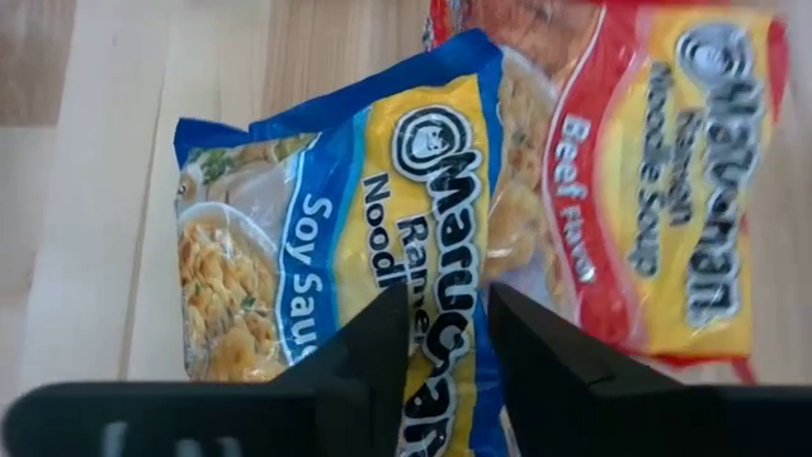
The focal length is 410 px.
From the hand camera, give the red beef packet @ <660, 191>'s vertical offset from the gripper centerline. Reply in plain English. According to the wrist camera, the red beef packet @ <660, 191> sits relative to the claw's center line at 2.3 centimeters up.
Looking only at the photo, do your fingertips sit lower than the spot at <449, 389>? No.
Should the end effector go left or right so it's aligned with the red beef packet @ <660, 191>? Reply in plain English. In this image, the red beef packet @ <660, 191> sits on the gripper's right.
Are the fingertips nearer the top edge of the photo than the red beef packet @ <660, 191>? No.
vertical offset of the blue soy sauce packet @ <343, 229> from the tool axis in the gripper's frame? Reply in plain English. The vertical component of the blue soy sauce packet @ <343, 229>'s offset from the gripper axis, in the wrist image, is 1.7 centimeters up.
